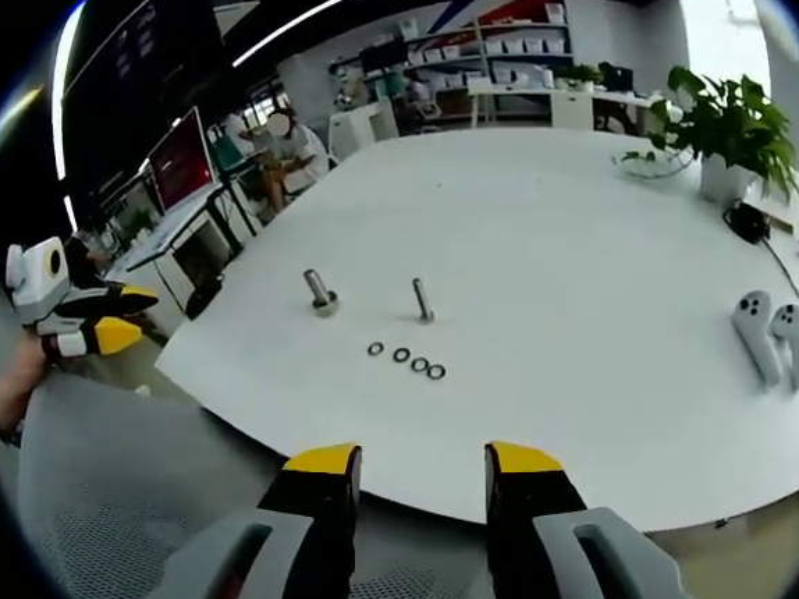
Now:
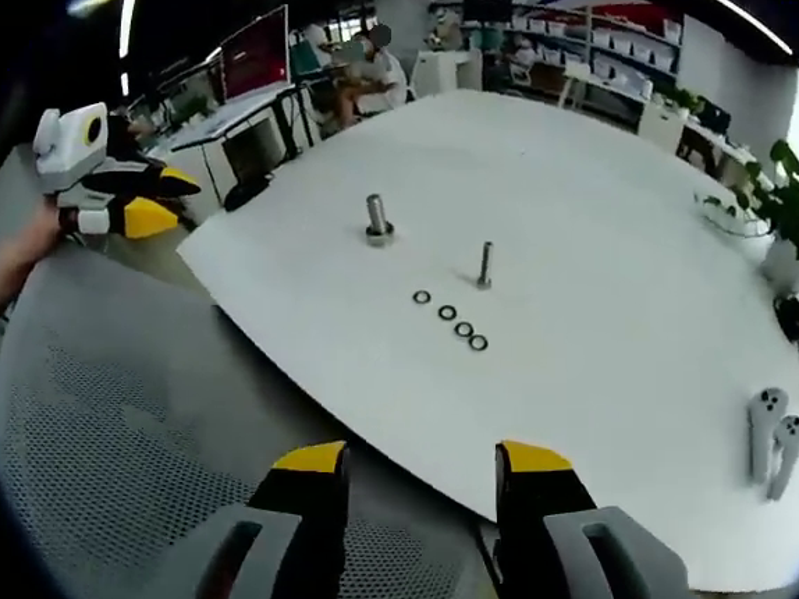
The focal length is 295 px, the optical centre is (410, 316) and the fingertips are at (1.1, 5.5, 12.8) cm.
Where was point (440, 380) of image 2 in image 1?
[410, 416]
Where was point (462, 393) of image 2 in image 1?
[433, 421]
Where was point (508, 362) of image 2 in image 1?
[469, 379]
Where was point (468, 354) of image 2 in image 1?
[429, 385]
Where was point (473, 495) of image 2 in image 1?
[470, 506]
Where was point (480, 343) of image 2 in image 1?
[438, 371]
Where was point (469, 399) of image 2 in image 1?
[441, 423]
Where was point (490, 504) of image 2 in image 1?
[481, 509]
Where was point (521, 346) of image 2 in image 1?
[478, 359]
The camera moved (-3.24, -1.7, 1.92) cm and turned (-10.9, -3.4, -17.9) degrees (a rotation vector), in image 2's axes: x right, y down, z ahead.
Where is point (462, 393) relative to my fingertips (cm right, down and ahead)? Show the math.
Match in image 1: (433, 421)
Lens distortion: too large to triangulate
Depth by eye ≈ 25.3 cm
Right of the camera ≈ 4.7 cm
Down from the camera ≈ 6.9 cm
From the fingertips = (right, down, depth) − fingertips = (4.7, 6.9, 25.3) − (1.1, 5.5, 12.8) = (3.6, 1.4, 12.5) cm
Between the fingers? no
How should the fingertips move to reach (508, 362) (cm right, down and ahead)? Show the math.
Match in image 1: (469, 379)
Lens distortion: too large to triangulate
Depth by eye ≈ 26.5 cm
Right of the camera ≈ 9.3 cm
Down from the camera ≈ 4.4 cm
From the fingertips = (right, down, depth) − fingertips = (9.3, 4.4, 26.5) − (1.1, 5.5, 12.8) = (8.2, -1.1, 13.7) cm
Between the fingers? no
